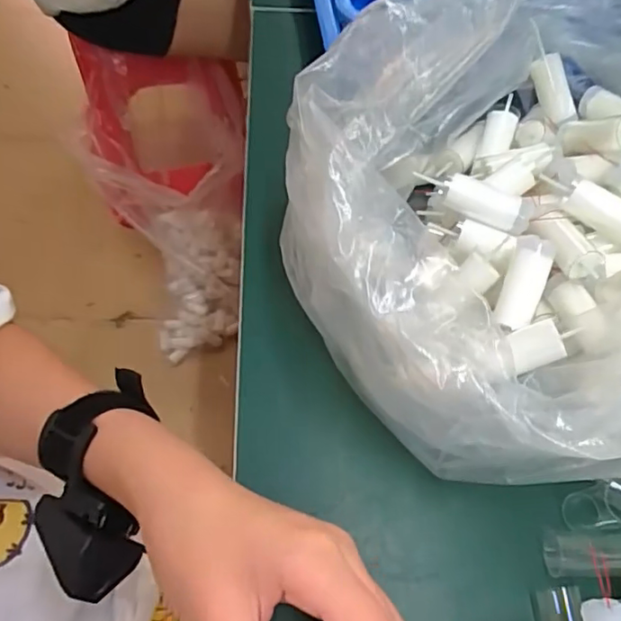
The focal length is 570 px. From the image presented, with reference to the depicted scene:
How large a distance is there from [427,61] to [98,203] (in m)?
1.133

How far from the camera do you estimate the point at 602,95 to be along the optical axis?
0.359 metres

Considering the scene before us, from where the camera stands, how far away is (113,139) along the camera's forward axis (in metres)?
1.110

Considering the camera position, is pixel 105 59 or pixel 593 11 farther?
pixel 105 59

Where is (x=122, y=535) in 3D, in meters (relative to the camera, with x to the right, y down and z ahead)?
(-0.092, 0.114, 0.295)

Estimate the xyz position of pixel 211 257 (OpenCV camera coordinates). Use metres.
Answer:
(-0.200, -0.109, 1.231)

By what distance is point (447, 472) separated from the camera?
0.282 metres

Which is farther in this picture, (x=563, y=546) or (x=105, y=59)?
(x=105, y=59)

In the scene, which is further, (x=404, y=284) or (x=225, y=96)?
(x=225, y=96)

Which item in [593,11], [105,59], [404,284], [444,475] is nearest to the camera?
[404,284]

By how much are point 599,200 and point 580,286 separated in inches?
1.90

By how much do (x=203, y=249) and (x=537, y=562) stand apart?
41.53 inches

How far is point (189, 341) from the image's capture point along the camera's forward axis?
46.69 inches

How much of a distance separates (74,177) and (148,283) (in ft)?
0.959

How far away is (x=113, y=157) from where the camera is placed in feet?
3.669

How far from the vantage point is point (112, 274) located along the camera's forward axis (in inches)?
52.43

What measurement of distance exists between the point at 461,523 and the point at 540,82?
29.5 cm

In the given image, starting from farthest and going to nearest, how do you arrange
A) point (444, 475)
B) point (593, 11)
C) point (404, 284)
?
point (593, 11) → point (444, 475) → point (404, 284)

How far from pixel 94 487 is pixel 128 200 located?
0.864 metres

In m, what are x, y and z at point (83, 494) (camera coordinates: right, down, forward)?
(-0.112, 0.094, 0.298)

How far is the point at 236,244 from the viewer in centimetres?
123.2

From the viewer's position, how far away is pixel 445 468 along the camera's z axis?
0.927 feet

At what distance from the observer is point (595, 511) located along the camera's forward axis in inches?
10.80
